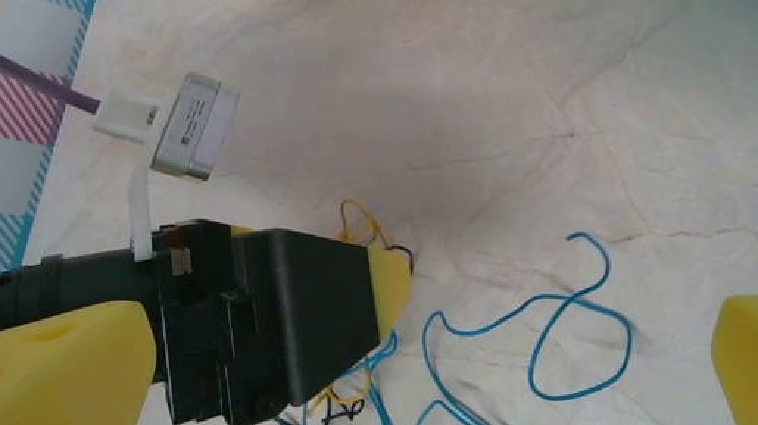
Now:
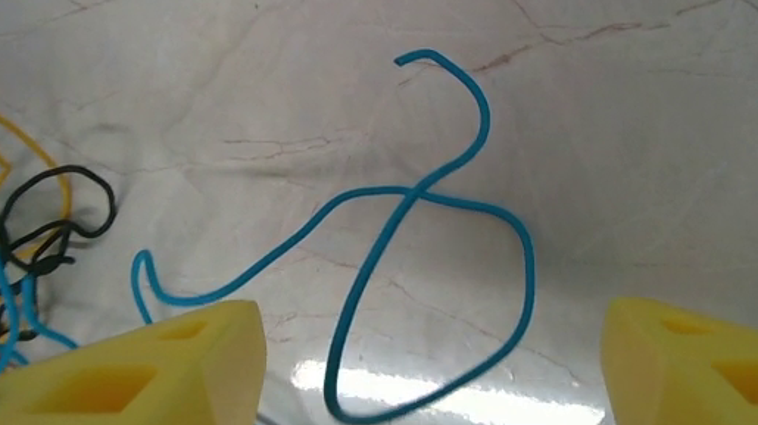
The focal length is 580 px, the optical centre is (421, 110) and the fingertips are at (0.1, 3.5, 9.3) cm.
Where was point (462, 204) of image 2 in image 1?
[596, 308]
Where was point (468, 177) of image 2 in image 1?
[600, 295]
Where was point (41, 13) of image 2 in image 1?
[391, 166]
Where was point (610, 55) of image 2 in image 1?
[681, 246]
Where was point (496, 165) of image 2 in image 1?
[617, 292]
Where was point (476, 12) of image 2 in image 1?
[618, 212]
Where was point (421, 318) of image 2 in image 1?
[569, 363]
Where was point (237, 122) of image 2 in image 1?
[487, 244]
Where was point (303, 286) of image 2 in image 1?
[509, 337]
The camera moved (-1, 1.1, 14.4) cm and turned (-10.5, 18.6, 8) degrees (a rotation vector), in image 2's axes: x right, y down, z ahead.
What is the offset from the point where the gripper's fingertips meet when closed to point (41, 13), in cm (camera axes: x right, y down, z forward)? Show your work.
In image 1: (391, 166)
Lens distortion: small
Corrected for the turn = (391, 166) rotated by (10.5, -18.6, -8) degrees = (193, 77)
Disparity in x = 193 - 41 = 152 px
Pixels from centre = 193 - 421 = -228 px
Depth = (focal length * move right - pixels from centre * move ahead) / disparity = (580 * (-1) - (-228) * 14.4) / 152 = (-580 - (-3283.2)) / 152 = 2703.2 / 152 = 17.8 cm
Right of the camera = (x - centre x) * depth / focal length = (41 - 421) * 17.8 / 580 = -11.7 cm
Down from the camera = (y - centre y) * depth / focal length = (13 - 110) * 17.8 / 580 = -3.0 cm
Offset = (right, down, depth) - fingertips = (-11.7, -3.0, 17.8) - (0.1, 3.5, 9.3) = (-11.8, -6.5, 8.5) cm
Is that point where the fingertips would close? no
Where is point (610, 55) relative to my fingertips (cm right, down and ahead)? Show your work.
In image 1: (681, 246)
Lens distortion: small
Corrected for the turn = (681, 246) rotated by (10.5, -18.6, -8) degrees = (482, 109)
Disparity in x = 482 - 610 = -128 px
Pixels from centre = 482 - 421 = 61 px
Depth = (focal length * move right - pixels from centre * move ahead) / disparity = (580 * (-1) - 61 * 14.4) / (-128) = (-580 - 878.4) / (-128) = -1458.4 / (-128) = 11.4 cm
Right of the camera = (x - centre x) * depth / focal length = (610 - 421) * 11.4 / 580 = 3.7 cm
Down from the camera = (y - centre y) * depth / focal length = (55 - 110) * 11.4 / 580 = -1.1 cm
Offset = (right, down, depth) - fingertips = (3.7, -1.1, 11.4) - (0.1, 3.5, 9.3) = (3.6, -4.6, 2.1) cm
Is that point where the fingertips would close? no
